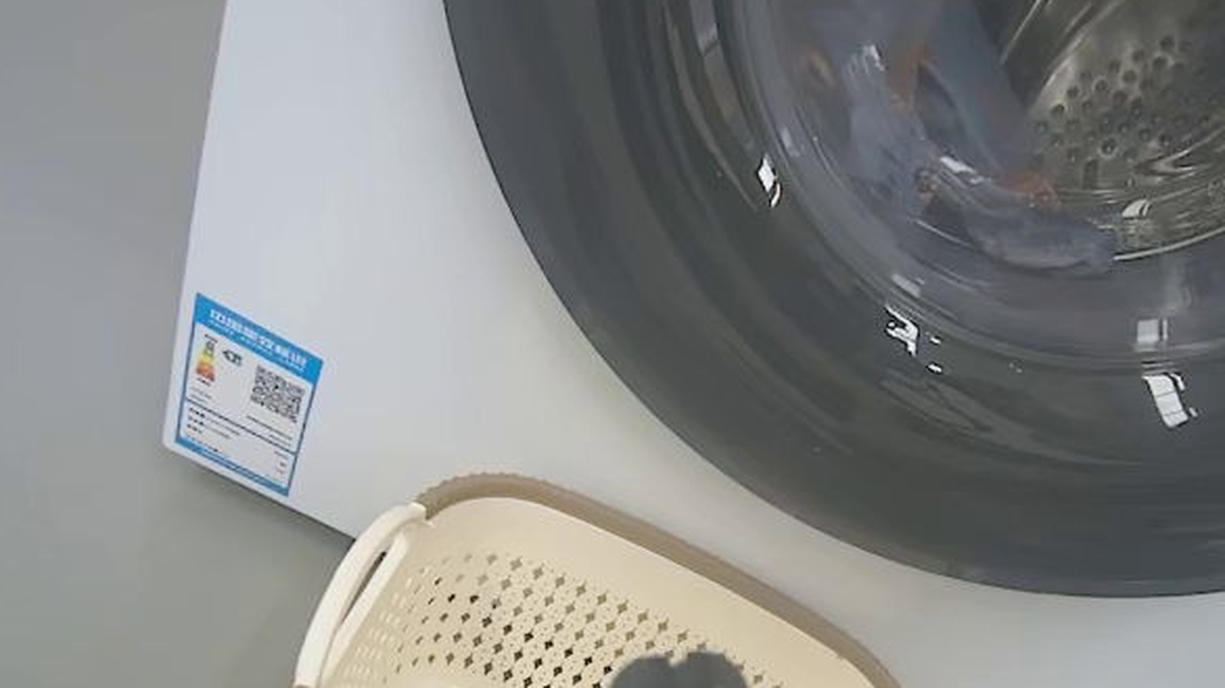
Before the grasp: does the blue label sticker seen at (x=247, y=381) fit within a 5 centimetres grip aperture? Return a boolean.
Answer:
false
What's the depth of the basket seen at (x=506, y=590) in this frame? Tell me briefly.
Answer:
About 56.0 centimetres.
